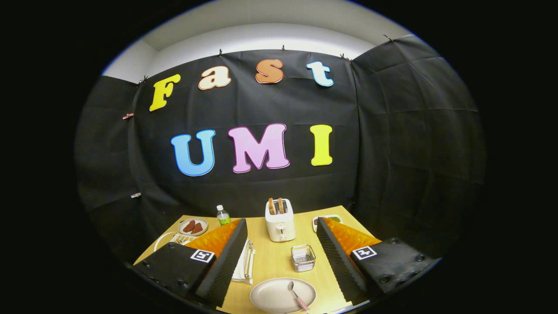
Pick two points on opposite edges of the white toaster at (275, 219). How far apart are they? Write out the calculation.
True span ~ 11.5 cm
Edge pixels: (265, 221), (294, 218)
Apparent span = sqrt((294 - 265)**2 + (221 - 218)**2) = 29 px
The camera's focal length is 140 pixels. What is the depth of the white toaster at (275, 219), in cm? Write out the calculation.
Depth = focal length * true span / apparent span = 140 * 11.5 / 29 = 55.5 cm
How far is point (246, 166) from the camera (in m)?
0.802
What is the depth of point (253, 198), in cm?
83.4
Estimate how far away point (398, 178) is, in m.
0.693
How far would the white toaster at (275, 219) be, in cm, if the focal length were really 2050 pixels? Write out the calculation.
Depth = focal length * true span / apparent span = 2050 * 11.5 / 29 = 812.9 cm
